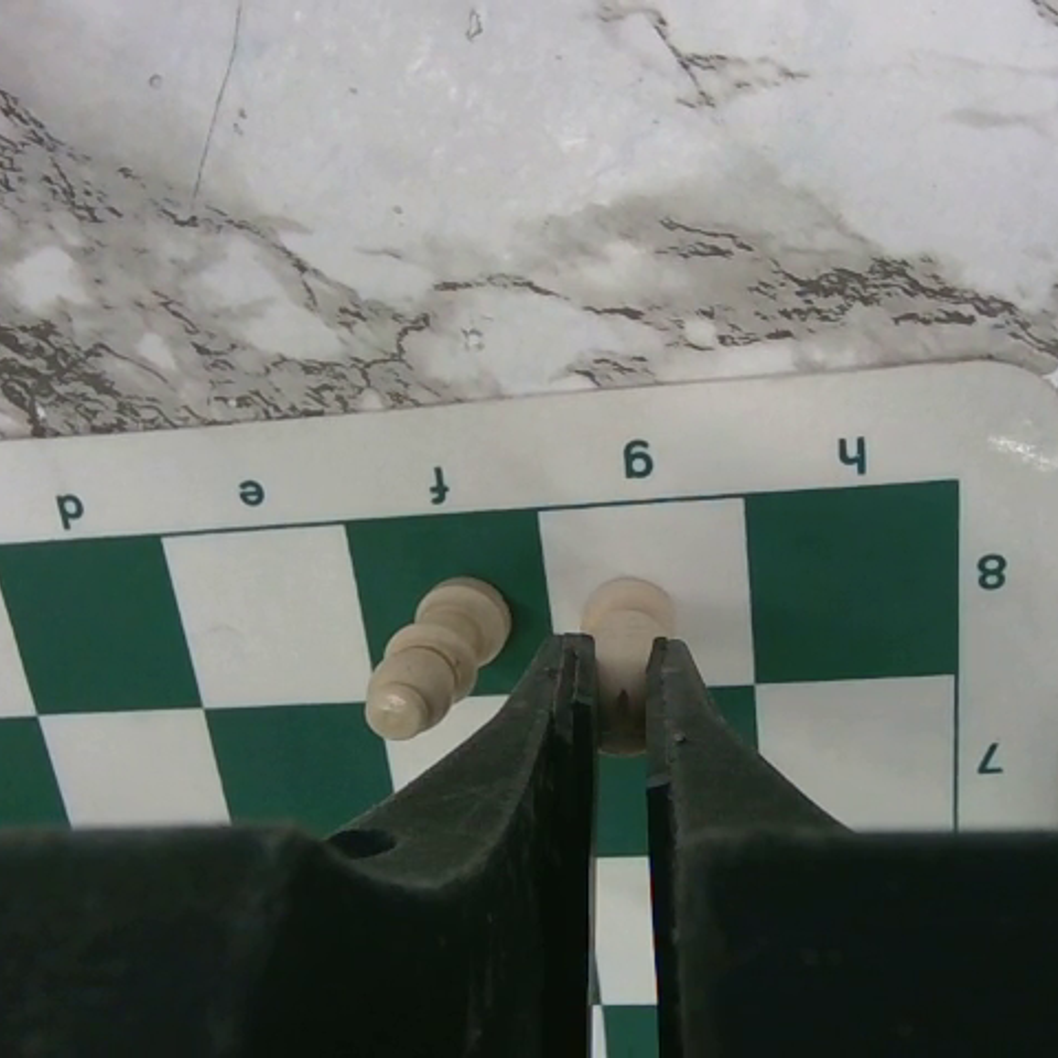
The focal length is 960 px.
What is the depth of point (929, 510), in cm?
16.8
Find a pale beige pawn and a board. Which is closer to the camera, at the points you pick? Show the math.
Pale beige pawn: pixel (437, 651), depth ~ 15.5 cm
Board: pixel (54, 629), depth ~ 19.1 cm
Depths: 15.5 < 19.1
Answer: pale beige pawn
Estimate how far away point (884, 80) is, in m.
0.150
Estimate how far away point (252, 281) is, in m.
0.168
